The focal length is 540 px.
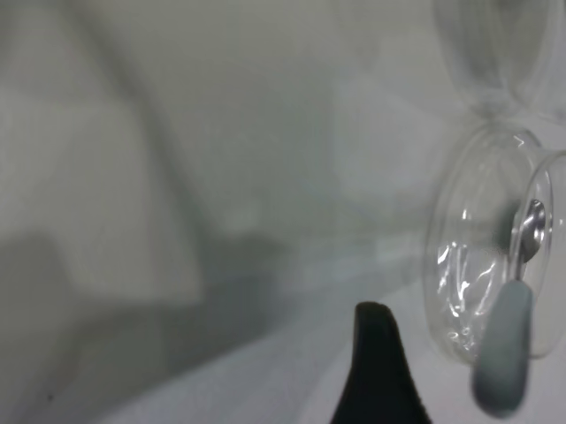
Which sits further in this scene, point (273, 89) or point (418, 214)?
point (418, 214)

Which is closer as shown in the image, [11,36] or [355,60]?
[11,36]

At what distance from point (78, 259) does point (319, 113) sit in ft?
0.22

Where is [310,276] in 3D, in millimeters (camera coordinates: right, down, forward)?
(5, 14, 135)

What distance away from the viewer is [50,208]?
0.09 meters

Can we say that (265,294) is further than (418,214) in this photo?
No

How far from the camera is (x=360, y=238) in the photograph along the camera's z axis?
0.488 ft

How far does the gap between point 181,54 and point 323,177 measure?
0.158 feet

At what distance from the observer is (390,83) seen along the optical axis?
0.493ft

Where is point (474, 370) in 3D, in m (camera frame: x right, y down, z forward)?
(0.072, 0.059, 0.213)

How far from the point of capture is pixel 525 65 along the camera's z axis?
0.690 feet

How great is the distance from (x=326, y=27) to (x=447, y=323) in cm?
11.3

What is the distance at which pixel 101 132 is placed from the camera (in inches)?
3.63

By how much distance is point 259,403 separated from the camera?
0.13 m

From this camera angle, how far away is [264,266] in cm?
12.4

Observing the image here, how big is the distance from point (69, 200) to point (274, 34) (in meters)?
0.06

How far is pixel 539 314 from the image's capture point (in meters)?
0.26
